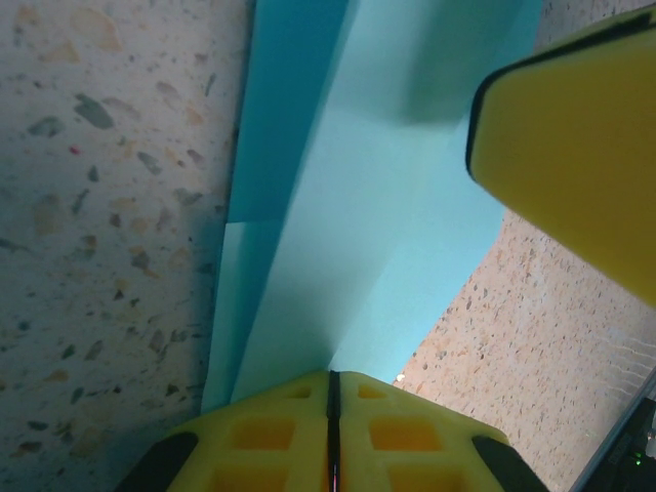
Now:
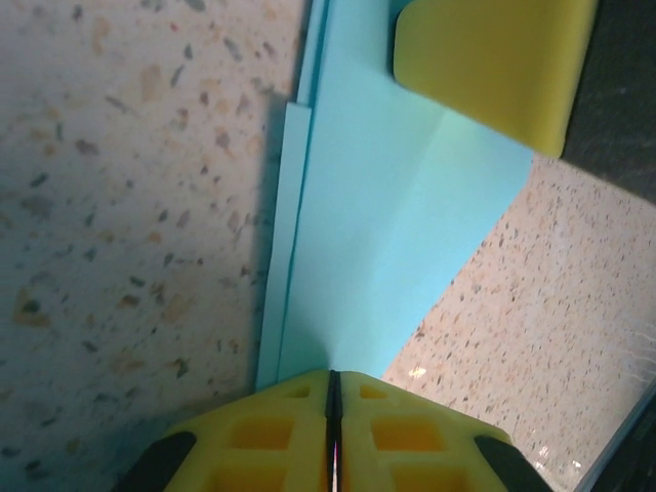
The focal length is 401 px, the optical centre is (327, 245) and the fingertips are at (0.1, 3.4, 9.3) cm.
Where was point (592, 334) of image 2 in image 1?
[567, 372]
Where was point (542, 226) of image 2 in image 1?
[514, 280]
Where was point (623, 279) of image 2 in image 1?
[600, 314]
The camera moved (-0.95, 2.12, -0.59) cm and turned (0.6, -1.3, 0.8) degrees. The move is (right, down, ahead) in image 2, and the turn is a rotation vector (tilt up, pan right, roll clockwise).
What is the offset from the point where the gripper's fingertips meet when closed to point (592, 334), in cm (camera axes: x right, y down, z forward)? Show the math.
Same point in image 1: (567, 372)
Lens distortion: small
Without the rotation = (567, 372) rotated by (-0.6, 1.3, -0.8) degrees = (582, 375)
Shift in y = 375 - 334 = 41 px
Pixels from centre = 375 - 245 = 130 px
Depth = (focal length * move down - pixels from centre * move ahead) / shift = (401 * 2.12 - 130 * (-0.59)) / 41 = (850.12 - (-76.7)) / 41 = 926.82 / 41 = 22.6 cm
Right of the camera ≈ 15.2 cm
Down from the camera ≈ 5.1 cm
Offset = (right, down, depth) - fingertips = (15.2, 5.1, 22.6) - (0.1, 3.4, 9.3) = (15.1, 1.7, 13.3) cm
If I closed now, would that point be between the fingertips? no
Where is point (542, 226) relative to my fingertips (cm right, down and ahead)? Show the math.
Same point in image 1: (514, 280)
Lens distortion: small
Without the rotation = (514, 280) rotated by (-0.6, 1.3, -0.8) degrees = (526, 282)
Shift in y = 282 - 226 = 56 px
Pixels from centre = 282 - 245 = 37 px
Depth = (focal length * move down - pixels from centre * move ahead) / shift = (401 * 2.12 - 37 * (-0.59)) / 56 = (850.12 - (-21.83)) / 56 = 871.95 / 56 = 15.6 cm
Right of the camera = (x - centre x) * depth / focal length = (542 - 327) * 15.6 / 401 = 8.4 cm
Down from the camera = (y - centre y) * depth / focal length = (226 - 245) * 15.6 / 401 = -0.7 cm
Offset = (right, down, depth) - fingertips = (8.4, -0.7, 15.6) - (0.1, 3.4, 9.3) = (8.3, -4.1, 6.3) cm
If I closed now, would that point be between the fingertips? no
